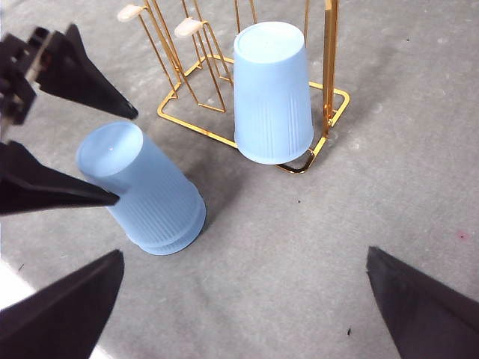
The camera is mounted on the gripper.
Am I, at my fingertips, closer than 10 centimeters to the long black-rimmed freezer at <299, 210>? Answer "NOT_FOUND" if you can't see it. NOT_FOUND
